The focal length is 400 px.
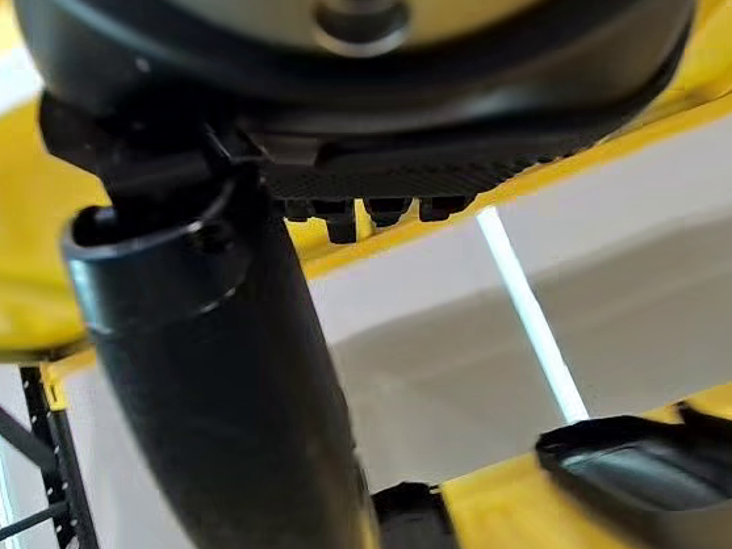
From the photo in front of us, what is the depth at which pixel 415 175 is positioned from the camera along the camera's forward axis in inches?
2.76

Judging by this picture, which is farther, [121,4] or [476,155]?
[476,155]

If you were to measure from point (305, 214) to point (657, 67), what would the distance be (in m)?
0.07

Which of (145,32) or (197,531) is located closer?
(145,32)

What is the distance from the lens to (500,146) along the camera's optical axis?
0.205 ft

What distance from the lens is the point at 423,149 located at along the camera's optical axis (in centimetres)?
6.2

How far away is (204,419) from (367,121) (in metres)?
0.05

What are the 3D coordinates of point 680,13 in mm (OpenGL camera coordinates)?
(37, 31, -49)

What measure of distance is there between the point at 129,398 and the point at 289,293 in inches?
1.17

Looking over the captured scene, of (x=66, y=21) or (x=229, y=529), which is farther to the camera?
(x=229, y=529)

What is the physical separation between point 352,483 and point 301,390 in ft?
0.10

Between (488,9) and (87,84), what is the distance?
5.1 cm

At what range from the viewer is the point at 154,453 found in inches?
2.44

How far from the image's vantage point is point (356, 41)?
0.160 feet

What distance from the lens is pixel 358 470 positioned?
0.09 m

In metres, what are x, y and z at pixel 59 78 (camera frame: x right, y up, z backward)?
(-0.040, 0.026, -0.051)

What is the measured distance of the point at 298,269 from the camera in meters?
0.07

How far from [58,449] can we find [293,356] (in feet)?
2.82

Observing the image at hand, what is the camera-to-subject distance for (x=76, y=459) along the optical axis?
69.9cm

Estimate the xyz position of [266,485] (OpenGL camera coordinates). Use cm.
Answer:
(-1.8, -3.8, -6.9)

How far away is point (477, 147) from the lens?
0.207ft
